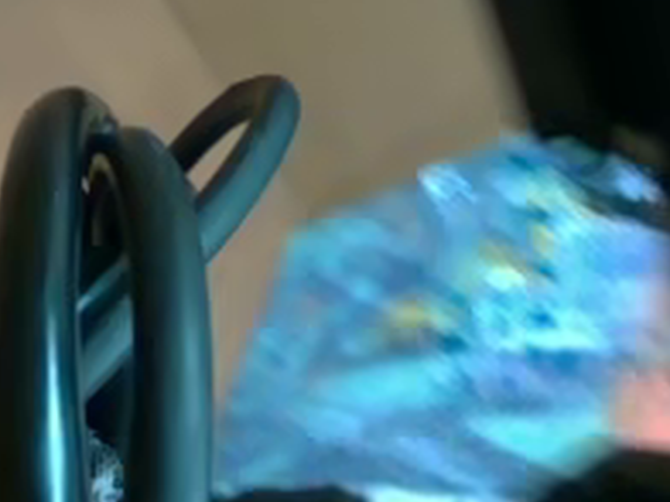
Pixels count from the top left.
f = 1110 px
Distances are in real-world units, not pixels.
point (326, 104) → point (654, 97) length: 77.4 centimetres
measured depth of point (552, 18): 18.9 centimetres
est. distance point (617, 370) to point (456, 493): 19.6 centimetres
